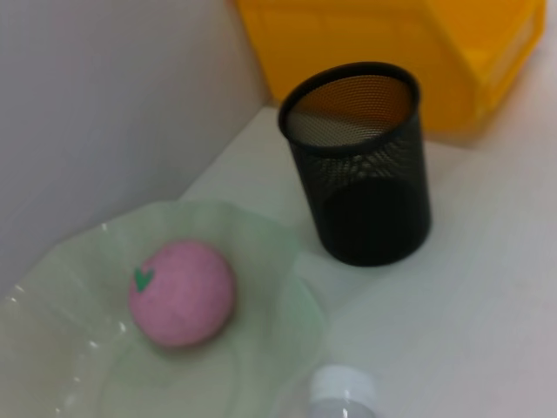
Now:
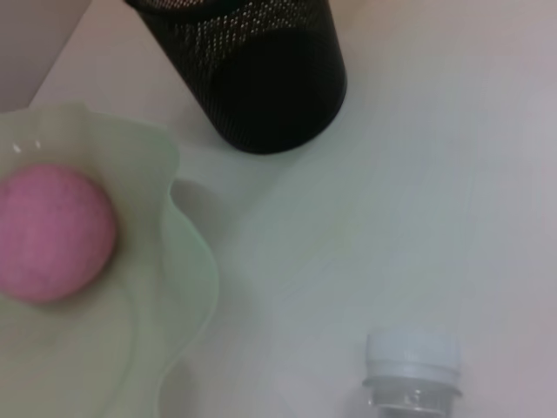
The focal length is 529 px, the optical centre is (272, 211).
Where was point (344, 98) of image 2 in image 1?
[428, 235]
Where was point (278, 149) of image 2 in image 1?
[370, 263]
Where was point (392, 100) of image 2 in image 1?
[467, 243]
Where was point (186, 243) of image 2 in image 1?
[293, 312]
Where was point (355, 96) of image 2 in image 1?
[437, 235]
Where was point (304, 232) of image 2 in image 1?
[382, 330]
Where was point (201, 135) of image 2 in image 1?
[309, 245]
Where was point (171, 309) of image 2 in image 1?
[265, 371]
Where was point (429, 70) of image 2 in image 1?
[500, 225]
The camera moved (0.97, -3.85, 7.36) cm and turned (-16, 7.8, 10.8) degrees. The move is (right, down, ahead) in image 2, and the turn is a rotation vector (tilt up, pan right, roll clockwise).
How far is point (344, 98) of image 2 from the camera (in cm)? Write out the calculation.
Same point in image 1: (428, 235)
Lens distortion: small
Without the rotation = (428, 235) rotated by (16, -7.8, -10.8) degrees = (344, 64)
Shift in y = 64 − 98 = -34 px
Pixels from centre = 64 − 211 = -147 px
Depth = (focal length × move down − pixels from centre × move ahead) / shift = (529 × (-3.85) − (-147) × 7.36) / (-34) = (-2036.65 − (-1081.92)) / (-34) = -954.73 / (-34) = 28.1 cm
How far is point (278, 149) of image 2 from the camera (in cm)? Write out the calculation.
Same point in image 1: (370, 263)
Lens distortion: small
Without the rotation = (370, 263) rotated by (16, -7.8, -10.8) degrees = (292, 102)
Shift in y = 102 − 149 = -47 px
Pixels from centre = 102 − 211 = -109 px
Depth = (focal length × move down − pixels from centre × move ahead) / shift = (529 × (-3.85) − (-109) × 7.36) / (-47) = (-2036.65 − (-802.24)) / (-47) = -1234.41 / (-47) = 26.3 cm
